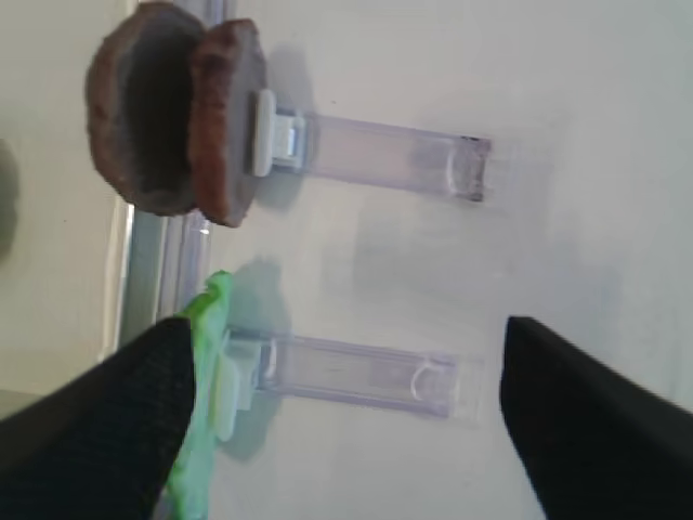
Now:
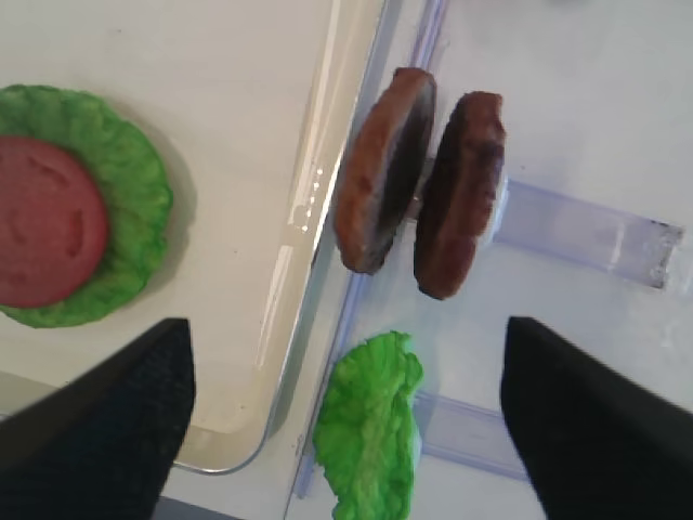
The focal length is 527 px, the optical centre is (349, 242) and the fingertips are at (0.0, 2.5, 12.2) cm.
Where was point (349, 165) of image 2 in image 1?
[88, 97]
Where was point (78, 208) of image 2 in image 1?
out of view
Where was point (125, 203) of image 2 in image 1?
out of view
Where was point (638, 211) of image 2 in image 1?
[446, 130]
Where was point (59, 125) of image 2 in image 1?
out of view
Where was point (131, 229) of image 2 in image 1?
out of view
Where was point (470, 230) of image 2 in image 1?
[209, 143]
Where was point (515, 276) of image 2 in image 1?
[339, 209]
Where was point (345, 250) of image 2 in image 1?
[110, 184]
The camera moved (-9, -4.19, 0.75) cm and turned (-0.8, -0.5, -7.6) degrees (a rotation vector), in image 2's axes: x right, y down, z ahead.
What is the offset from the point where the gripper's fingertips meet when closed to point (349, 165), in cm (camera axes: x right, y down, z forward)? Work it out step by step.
Same point in image 1: (88, 97)
Lens distortion: small
Without the rotation = (88, 97) rotated by (0.8, 0.5, 7.6) degrees = (114, 57)
Parallax in x = 114 - 349 = -235 px
Pixels from centre = 114 - 349 = -235 px
Depth = (focal length * move right - pixels from centre * move ahead) / parallax = (527 * (-9) - (-235) * 0.75) / (-235) = (-4743 - (-176.25)) / (-235) = -4566.75 / (-235) = 19.4 cm
Right of the camera = (x - centre x) * depth / focal length = (349 - 349) * 19.4 / 527 = 0.0 cm
Down from the camera = (y - centre y) * depth / focal length = (165 - 242) * 19.4 / 527 = -2.8 cm
From the fingertips = (right, down, depth) - fingertips = (0.0, -2.8, 19.4) - (0.0, 2.5, 12.2) = (0.0, -5.3, 7.2) cm
Between the fingers? no
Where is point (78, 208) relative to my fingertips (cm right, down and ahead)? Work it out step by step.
Same point in image 1: out of view, so can't triangulate
Estimated depth ~ 25.8 cm
Right of the camera ~ -13.1 cm
Down from the camera ~ -1.7 cm
From the fingertips = (right, down, depth) - fingertips = (-13.1, -1.7, 25.8) - (0.0, 2.5, 12.2) = (-13.1, -4.2, 13.6) cm
Between the fingers? no
